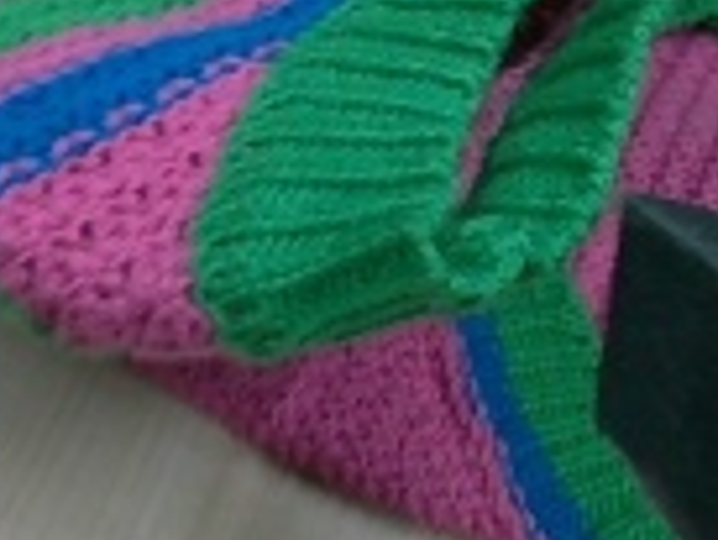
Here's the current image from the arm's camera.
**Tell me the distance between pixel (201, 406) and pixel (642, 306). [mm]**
80 millimetres

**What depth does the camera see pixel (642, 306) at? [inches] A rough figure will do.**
4 inches

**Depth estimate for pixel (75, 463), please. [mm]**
155 millimetres

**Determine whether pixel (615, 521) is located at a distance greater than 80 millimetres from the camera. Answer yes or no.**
Yes

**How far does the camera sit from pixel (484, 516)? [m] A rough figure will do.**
0.16 metres

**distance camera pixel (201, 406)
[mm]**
164 millimetres

